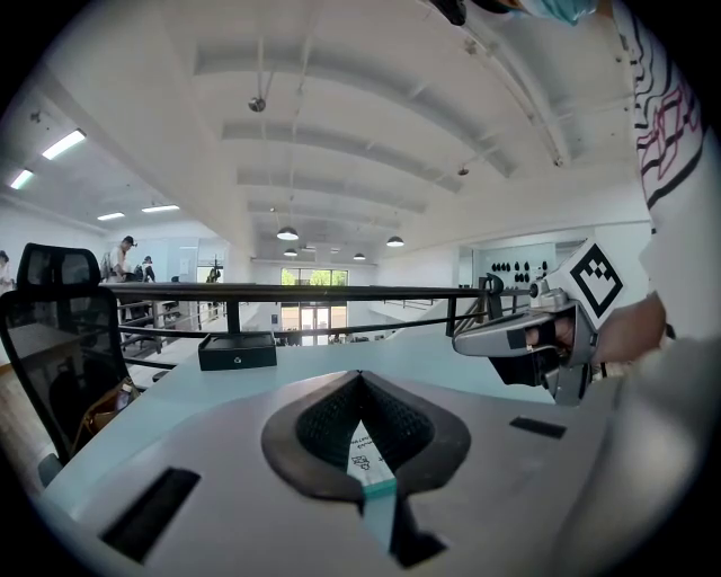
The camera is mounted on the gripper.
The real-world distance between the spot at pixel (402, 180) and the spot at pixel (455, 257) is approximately 275.1 centimeters.
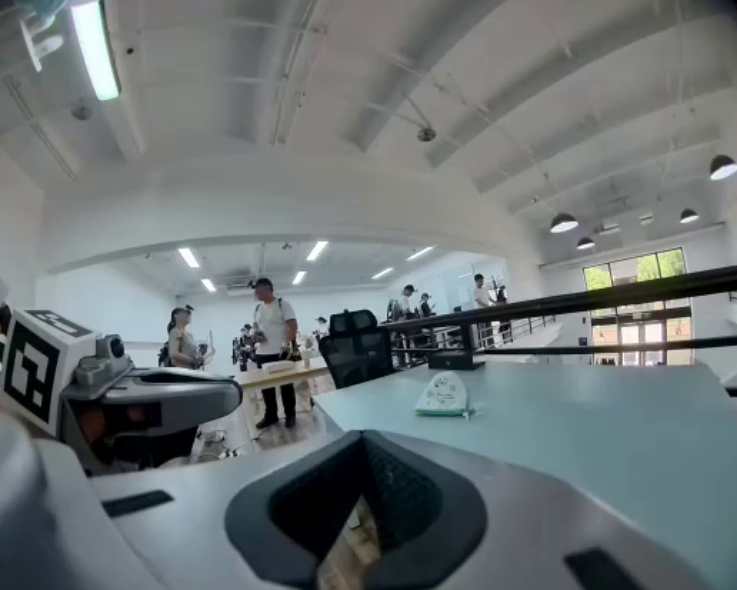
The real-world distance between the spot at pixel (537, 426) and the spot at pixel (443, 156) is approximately 431.0 centimeters.
